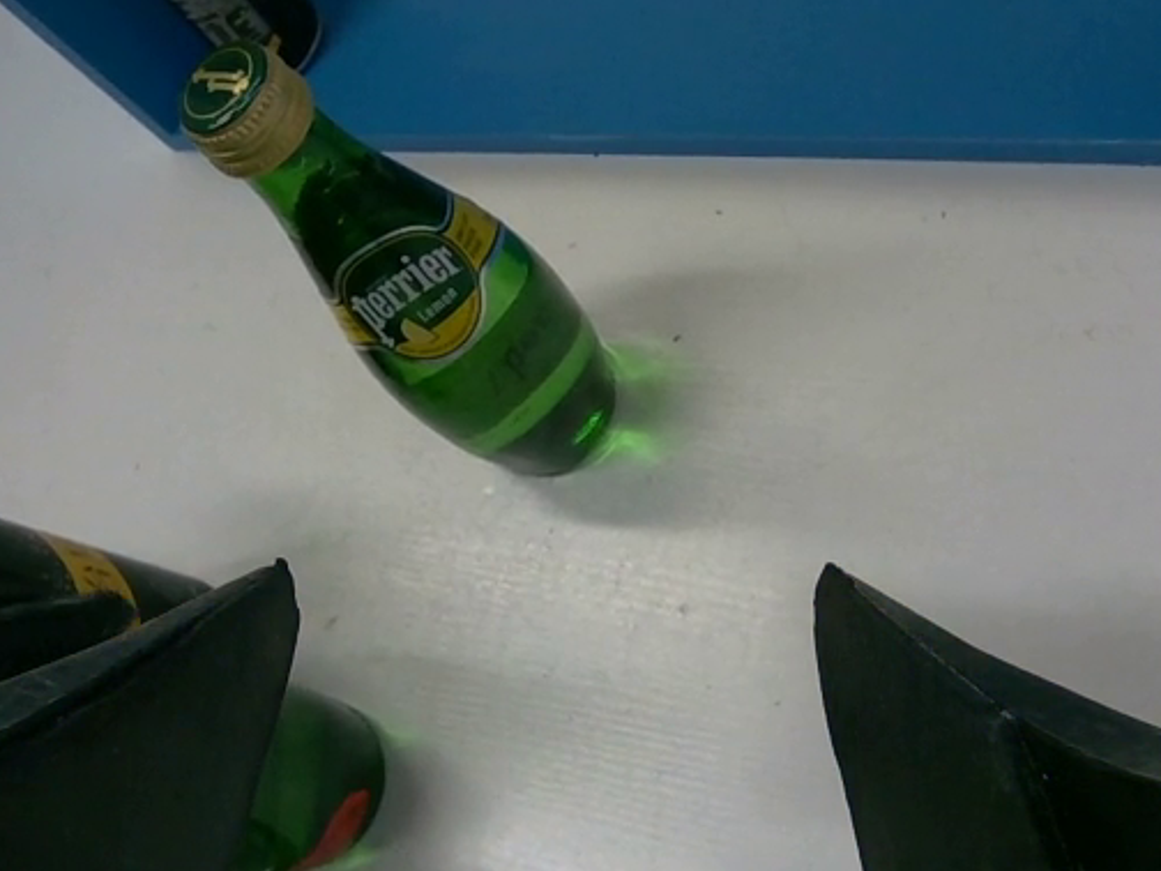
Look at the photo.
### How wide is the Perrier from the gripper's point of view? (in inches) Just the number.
1.8

